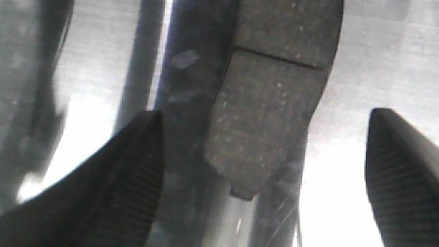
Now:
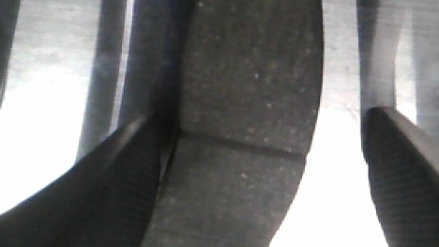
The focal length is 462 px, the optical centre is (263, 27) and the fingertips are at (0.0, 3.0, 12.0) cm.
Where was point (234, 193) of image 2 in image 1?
[272, 100]
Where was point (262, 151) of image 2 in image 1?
[294, 65]
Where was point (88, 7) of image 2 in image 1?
out of view
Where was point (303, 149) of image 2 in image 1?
[325, 64]
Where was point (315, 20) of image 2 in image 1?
out of view
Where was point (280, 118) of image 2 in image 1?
[309, 39]
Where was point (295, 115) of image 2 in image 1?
[321, 36]
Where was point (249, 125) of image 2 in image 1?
[285, 44]
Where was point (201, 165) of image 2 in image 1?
[248, 76]
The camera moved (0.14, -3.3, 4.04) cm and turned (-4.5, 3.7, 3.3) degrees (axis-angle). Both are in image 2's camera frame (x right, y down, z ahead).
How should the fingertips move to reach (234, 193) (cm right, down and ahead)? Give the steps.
In image 1: (272, 100)
Lens distortion: small
Without the rotation = (272, 100) rotated by (4.5, -3.7, -3.3) degrees = (245, 63)
Shift in y = 63 − 193 = -130 px
Pixels from centre = 63 − 27 = 36 px
Depth = (focal length × move down − pixels from centre × move ahead) / shift = (462 × (-3.3) − 36 × 4.04) / (-130) = (-1524.6 − 145.44) / (-130) = -1670.04 / (-130) = 12.8 cm
Right of the camera = (x − centre x) × depth / focal length = (234 − 263) × 12.8 / 462 = -0.8 cm
Down from the camera = (y − centre y) × depth / focal length = (193 − 27) × 12.8 / 462 = 4.6 cm
Offset = (right, down, depth) − fingertips = (-0.8, 4.6, 12.8) − (0.0, 3.0, 12.0) = (-0.8, 1.6, 0.8) cm
Would closing now pinch that exact spot? maybe
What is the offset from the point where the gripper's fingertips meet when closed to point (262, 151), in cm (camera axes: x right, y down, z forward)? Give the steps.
In image 1: (294, 65)
Lens distortion: small
Without the rotation = (294, 65) rotated by (4.5, -3.7, -3.3) degrees = (265, 28)
Shift in y = 28 − 151 = -123 px
Pixels from centre = 28 − 27 = 1 px
Depth = (focal length × move down − pixels from centre × move ahead) / shift = (462 × (-3.3) − 1 × 4.04) / (-123) = (-1524.6 − 4.04) / (-123) = -1528.64 / (-123) = 12.4 cm
Right of the camera = (x − centre x) × depth / focal length = (262 − 263) × 12.4 / 462 = 0.0 cm
Down from the camera = (y − centre y) × depth / focal length = (151 − 27) × 12.4 / 462 = 3.3 cm
Offset = (right, down, depth) − fingertips = (0.0, 3.3, 12.4) − (0.0, 3.0, 12.0) = (0.0, 0.3, 0.4) cm
Would closing now pinch that exact spot? yes
